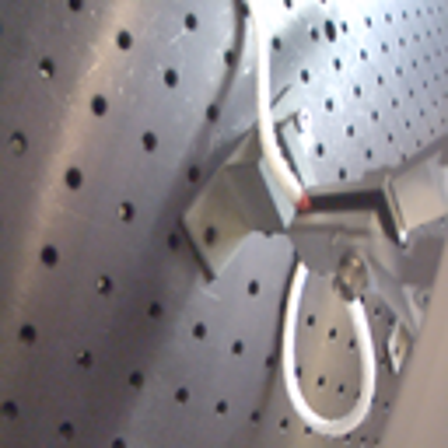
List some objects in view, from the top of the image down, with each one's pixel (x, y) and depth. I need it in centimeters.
white cable: [285, 176]; 13.9 cm
metal bracket: [243, 197]; 17.0 cm
metal bracket: [397, 348]; 27.5 cm

